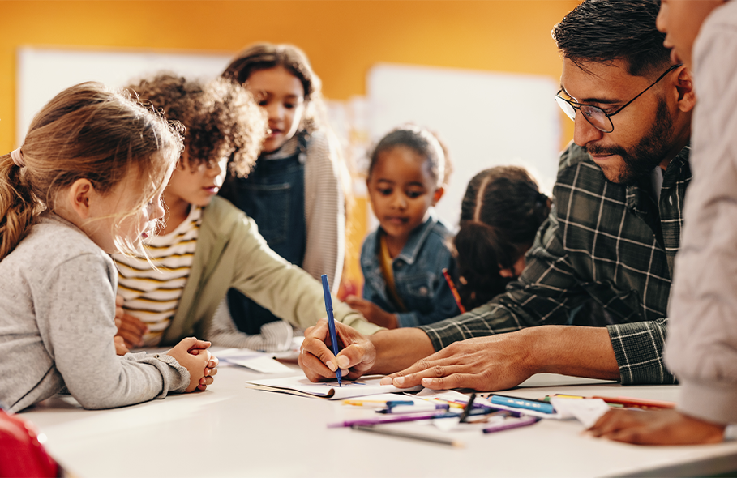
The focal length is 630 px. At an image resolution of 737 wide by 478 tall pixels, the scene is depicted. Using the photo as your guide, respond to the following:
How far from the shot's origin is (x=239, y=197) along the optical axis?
6.63 ft

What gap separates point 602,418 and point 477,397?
0.73ft

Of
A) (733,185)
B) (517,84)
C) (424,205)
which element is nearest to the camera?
(733,185)

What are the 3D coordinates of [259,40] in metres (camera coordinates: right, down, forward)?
(-0.72, -1.31, 4.18)

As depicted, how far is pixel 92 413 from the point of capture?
872mm

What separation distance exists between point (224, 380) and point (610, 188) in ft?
2.87

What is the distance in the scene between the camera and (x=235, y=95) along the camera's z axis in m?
1.69

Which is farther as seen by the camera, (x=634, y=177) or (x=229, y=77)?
(x=229, y=77)

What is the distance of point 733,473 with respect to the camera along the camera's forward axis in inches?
27.3

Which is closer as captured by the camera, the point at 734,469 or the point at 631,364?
the point at 734,469

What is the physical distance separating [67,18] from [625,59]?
366 cm

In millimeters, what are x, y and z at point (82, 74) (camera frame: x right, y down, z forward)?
(-1746, -1001, 3871)

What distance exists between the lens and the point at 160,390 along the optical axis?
0.97 meters

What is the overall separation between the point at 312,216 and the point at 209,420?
132 cm

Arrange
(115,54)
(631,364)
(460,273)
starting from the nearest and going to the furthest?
(631,364)
(460,273)
(115,54)

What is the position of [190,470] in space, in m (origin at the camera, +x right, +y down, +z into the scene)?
(-0.18, 0.23, 0.64)

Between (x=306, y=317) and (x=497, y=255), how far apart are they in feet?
1.76

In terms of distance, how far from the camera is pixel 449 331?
1.29 meters

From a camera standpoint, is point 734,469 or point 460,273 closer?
point 734,469

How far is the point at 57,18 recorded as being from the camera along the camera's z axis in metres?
3.82

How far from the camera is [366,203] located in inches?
172

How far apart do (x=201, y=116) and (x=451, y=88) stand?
340 centimetres

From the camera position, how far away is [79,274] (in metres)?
0.87
